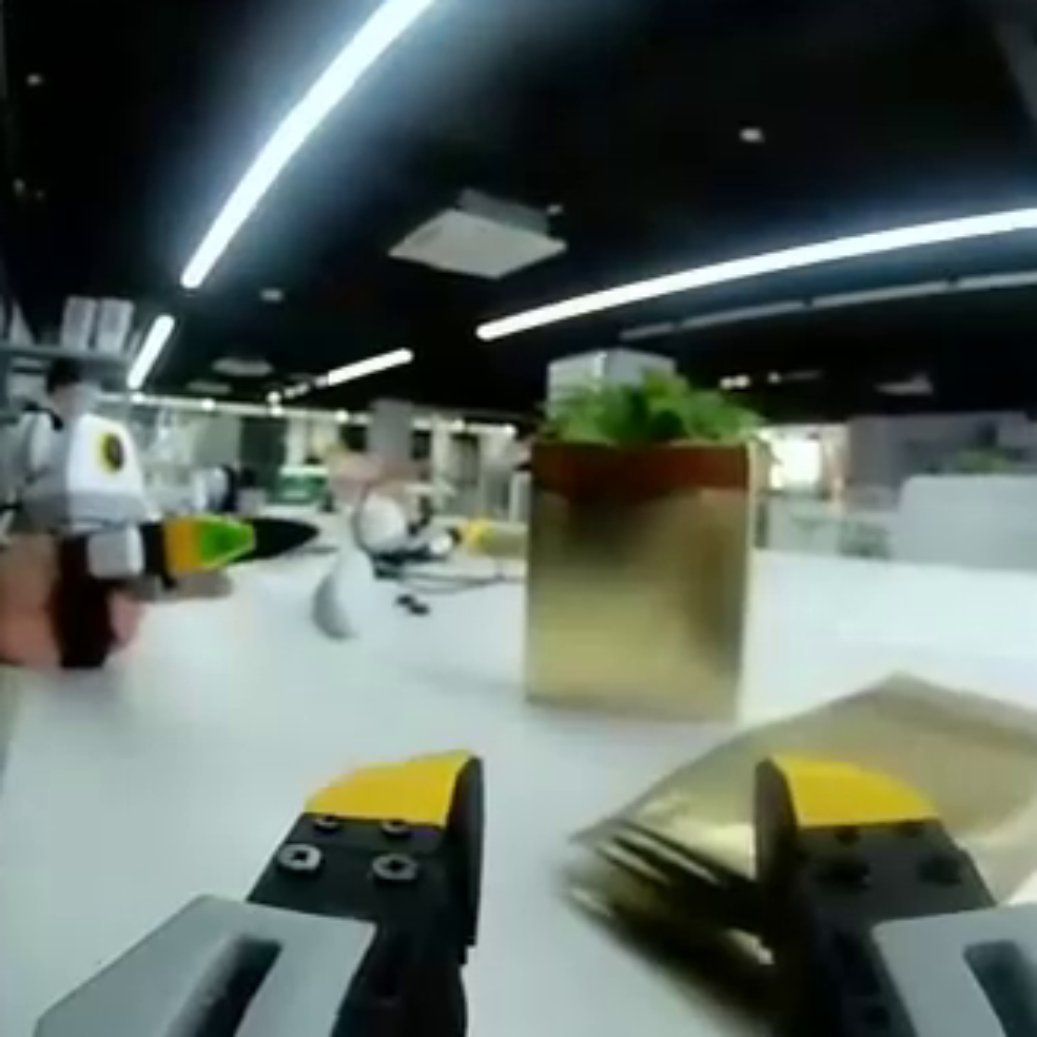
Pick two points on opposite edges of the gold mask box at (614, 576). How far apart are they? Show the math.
Actual size ≈ 12.0 cm
Endpoints: (526, 573), (747, 583)
Size in the image = sqrt((747 - 526)^2 + (583 - 573)^2) = 221 px
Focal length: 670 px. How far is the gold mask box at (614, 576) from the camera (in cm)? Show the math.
Distance = focal length * actual size / size in the image = 670 * 12.0 / 221 = 36.4 cm
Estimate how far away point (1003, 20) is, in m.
2.03
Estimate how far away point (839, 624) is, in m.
0.61
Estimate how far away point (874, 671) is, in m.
0.44
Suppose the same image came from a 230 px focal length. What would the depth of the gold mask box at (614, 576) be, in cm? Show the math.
Distance = focal length * actual size / size in the image = 230 * 12.0 / 221 = 12.5 cm
